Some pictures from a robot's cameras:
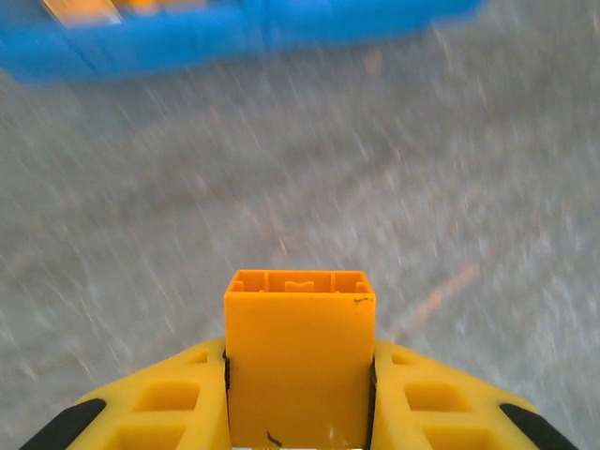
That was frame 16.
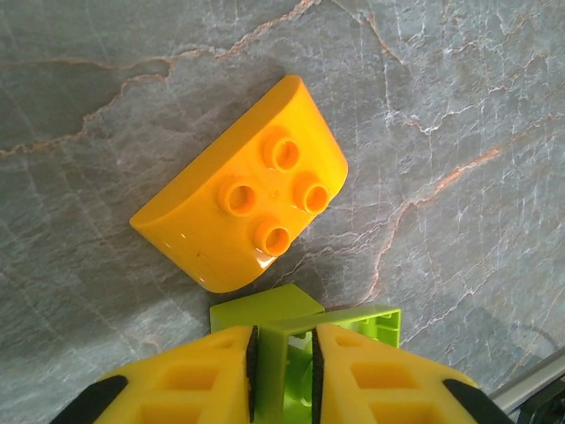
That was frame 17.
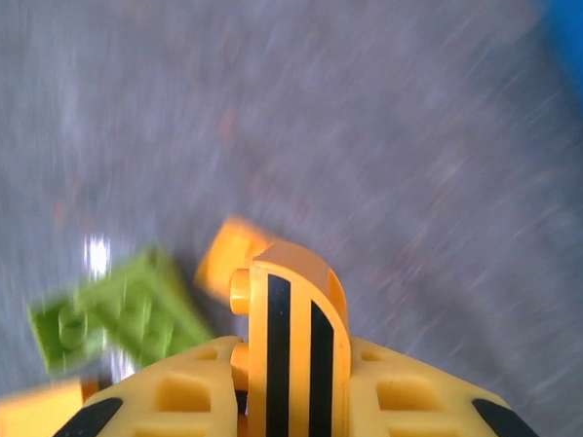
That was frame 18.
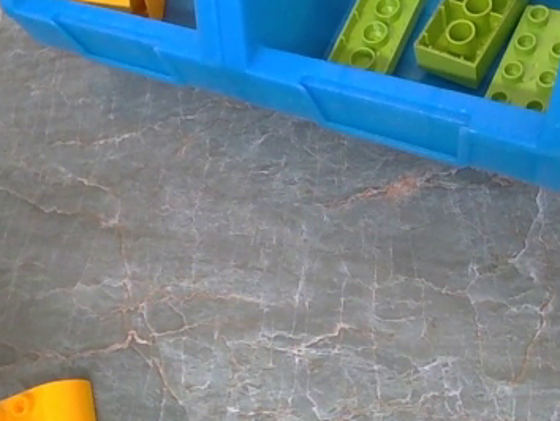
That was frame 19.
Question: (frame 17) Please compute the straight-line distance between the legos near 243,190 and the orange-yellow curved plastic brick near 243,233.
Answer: I get 12 millimetres.

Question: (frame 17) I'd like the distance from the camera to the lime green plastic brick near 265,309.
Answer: I'd estimate 111 millimetres.

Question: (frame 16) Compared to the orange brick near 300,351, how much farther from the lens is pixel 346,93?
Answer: Depth difference is 192 millimetres.

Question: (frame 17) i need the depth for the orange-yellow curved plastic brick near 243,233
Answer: Its depth is about 91 millimetres.

